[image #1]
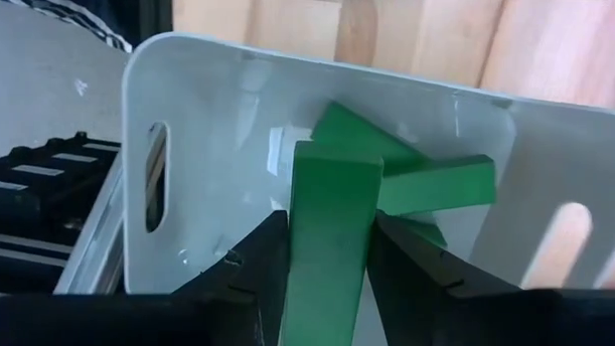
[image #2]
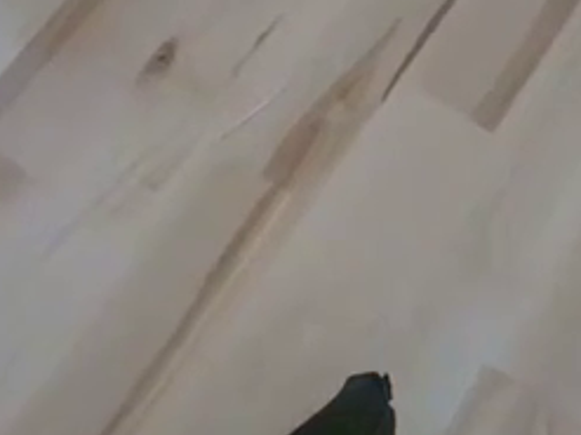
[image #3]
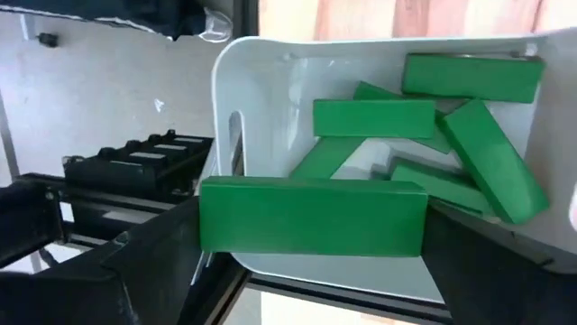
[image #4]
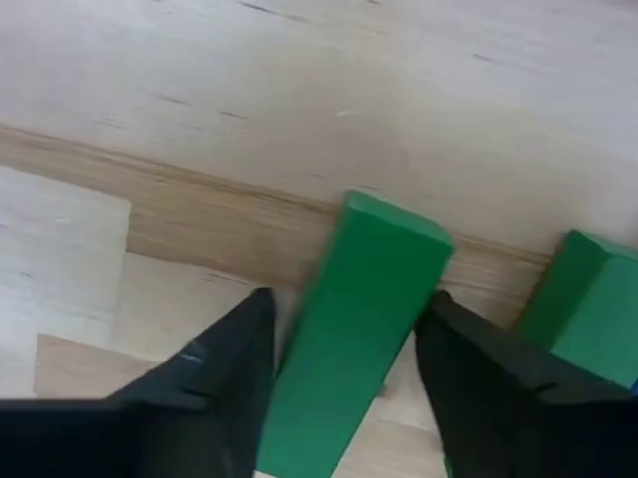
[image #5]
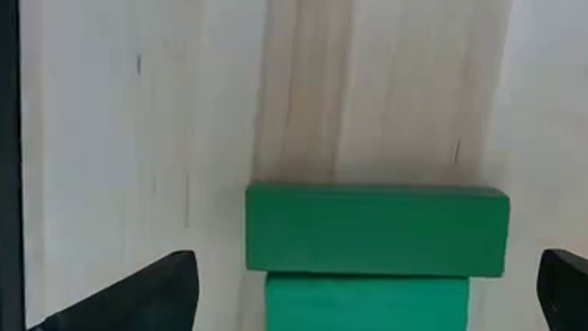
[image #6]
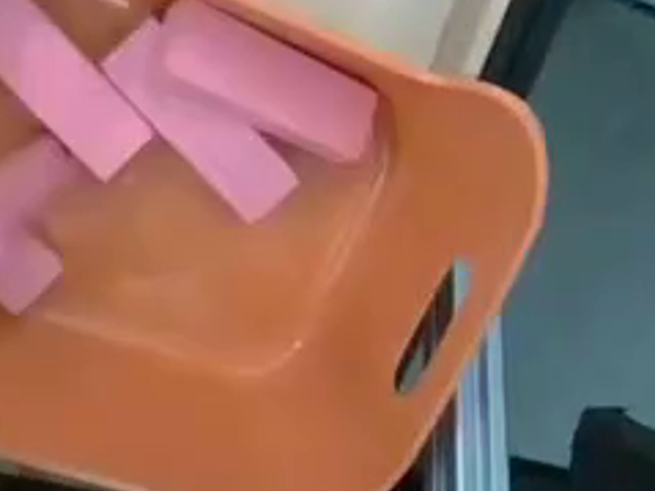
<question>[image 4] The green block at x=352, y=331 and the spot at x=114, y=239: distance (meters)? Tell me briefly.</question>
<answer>0.06 m</answer>
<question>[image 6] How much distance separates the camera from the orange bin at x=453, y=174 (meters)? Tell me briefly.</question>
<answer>Close to 0.29 m.</answer>
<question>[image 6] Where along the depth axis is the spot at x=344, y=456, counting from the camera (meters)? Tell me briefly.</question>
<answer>It's roughly 0.29 m from the lens.</answer>
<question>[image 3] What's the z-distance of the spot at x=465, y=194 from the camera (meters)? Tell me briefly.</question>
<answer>Looks like 0.19 m.</answer>
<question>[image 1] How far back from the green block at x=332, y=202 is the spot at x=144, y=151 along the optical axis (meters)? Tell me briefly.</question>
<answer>It's 0.05 m deeper.</answer>
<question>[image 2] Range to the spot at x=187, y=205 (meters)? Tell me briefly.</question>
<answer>It's 0.30 m away.</answer>
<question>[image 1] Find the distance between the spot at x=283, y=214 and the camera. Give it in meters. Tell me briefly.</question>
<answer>The depth is 0.10 m.</answer>
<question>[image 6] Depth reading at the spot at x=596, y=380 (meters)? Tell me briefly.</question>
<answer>Estimated at 1.35 m.</answer>
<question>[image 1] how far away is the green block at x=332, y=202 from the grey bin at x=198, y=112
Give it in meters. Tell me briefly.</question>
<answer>0.12 m or so.</answer>
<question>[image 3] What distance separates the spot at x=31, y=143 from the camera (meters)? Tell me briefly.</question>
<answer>Its depth is about 1.51 m.</answer>
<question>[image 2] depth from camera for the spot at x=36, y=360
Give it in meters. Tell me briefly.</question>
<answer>It's roughly 0.29 m from the lens.</answer>
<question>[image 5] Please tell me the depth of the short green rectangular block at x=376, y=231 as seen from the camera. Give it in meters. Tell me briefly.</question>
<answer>The depth is 0.14 m.</answer>
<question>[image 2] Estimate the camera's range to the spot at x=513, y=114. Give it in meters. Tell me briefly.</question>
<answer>Somewhere near 0.30 m.</answer>
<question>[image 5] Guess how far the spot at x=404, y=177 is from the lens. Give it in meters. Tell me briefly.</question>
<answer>Depth: 0.15 m.</answer>
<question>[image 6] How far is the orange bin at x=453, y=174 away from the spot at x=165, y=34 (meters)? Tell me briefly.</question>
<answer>My estimate is 0.10 m.</answer>
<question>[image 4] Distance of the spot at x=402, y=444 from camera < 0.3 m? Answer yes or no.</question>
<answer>Yes.</answer>
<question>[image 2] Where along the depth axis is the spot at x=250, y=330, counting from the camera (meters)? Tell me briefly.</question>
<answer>Maybe 0.28 m.</answer>
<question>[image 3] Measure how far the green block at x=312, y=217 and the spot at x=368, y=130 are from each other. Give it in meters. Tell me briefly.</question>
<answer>My estimate is 0.11 m.</answer>
